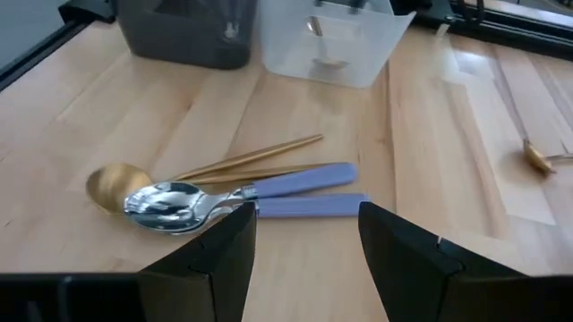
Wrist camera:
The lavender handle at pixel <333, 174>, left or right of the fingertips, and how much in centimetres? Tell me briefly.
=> 2.7 cm right, roughly.
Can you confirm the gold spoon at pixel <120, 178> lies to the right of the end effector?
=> no
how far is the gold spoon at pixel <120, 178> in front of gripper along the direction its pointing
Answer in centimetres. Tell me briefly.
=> 7.8 cm or so.
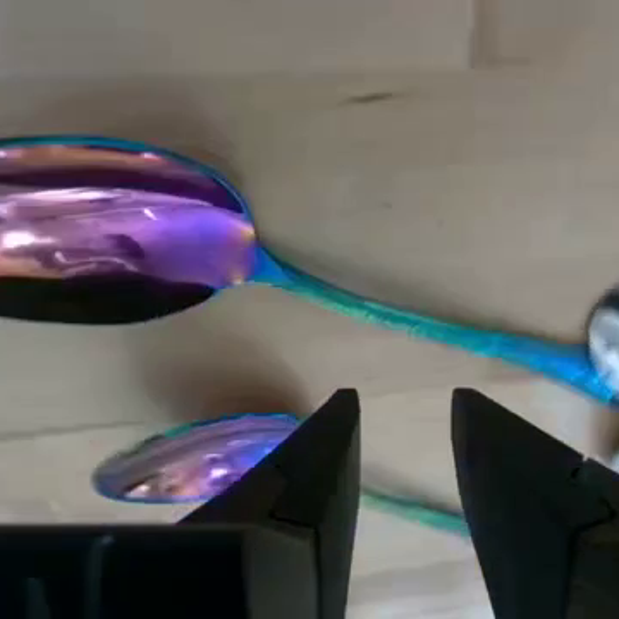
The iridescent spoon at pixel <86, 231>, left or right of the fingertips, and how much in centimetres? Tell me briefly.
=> 6.3 cm left, roughly.
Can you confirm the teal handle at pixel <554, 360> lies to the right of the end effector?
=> yes
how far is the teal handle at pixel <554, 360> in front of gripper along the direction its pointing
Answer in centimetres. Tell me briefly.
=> 5.7 cm or so.
